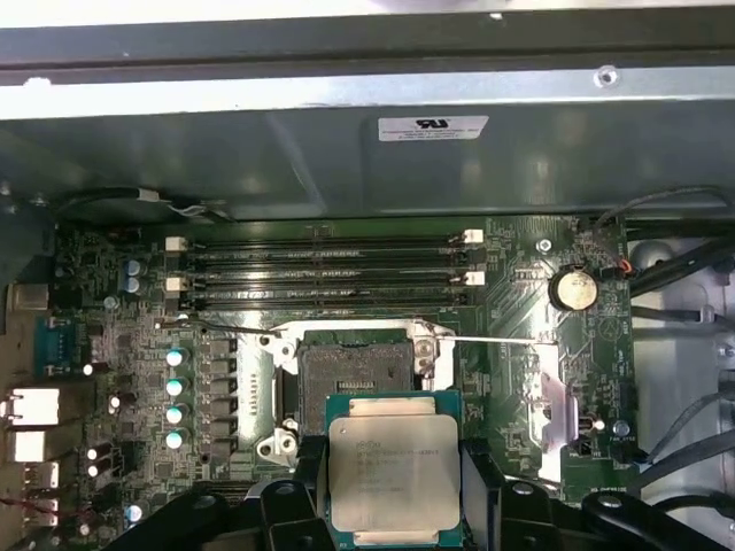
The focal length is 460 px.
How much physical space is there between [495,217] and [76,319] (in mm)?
228

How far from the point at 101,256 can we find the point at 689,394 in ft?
1.065

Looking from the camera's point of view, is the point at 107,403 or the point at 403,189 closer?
the point at 403,189

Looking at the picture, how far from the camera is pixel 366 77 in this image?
9.1 centimetres

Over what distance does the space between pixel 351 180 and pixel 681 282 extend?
0.199 metres

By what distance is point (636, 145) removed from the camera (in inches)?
5.60

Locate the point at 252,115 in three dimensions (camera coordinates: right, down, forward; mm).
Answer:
(-24, -35, 95)

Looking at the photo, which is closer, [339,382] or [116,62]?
[116,62]

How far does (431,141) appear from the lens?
0.140 meters

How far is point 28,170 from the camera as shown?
0.156 meters

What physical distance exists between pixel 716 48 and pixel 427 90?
0.190 feet

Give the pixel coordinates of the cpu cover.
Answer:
(550,408)

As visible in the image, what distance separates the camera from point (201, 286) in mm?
235

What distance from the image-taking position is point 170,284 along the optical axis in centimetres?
22.1

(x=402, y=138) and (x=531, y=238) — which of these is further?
(x=531, y=238)

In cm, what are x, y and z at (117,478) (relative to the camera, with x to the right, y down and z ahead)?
(-12.7, 10.2, 23.2)

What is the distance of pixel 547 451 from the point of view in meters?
0.187

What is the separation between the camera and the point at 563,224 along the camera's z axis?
237mm
